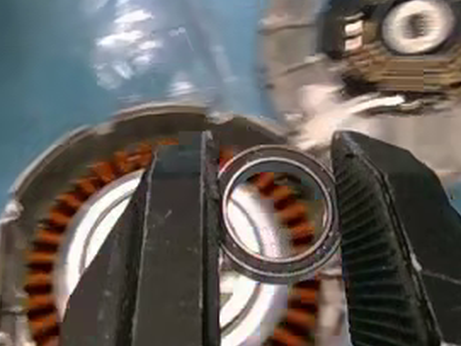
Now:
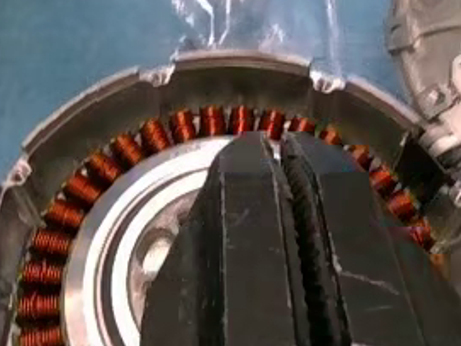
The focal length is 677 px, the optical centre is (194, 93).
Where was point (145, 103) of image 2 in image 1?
[96, 149]
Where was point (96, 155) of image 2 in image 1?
[63, 193]
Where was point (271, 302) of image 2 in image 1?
on the gripper
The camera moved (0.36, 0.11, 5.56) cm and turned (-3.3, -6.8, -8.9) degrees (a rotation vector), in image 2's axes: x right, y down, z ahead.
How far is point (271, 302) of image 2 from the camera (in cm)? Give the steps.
Match in image 1: it moves with the camera, so can't triangulate
Depth by eye ≈ 6.3 cm
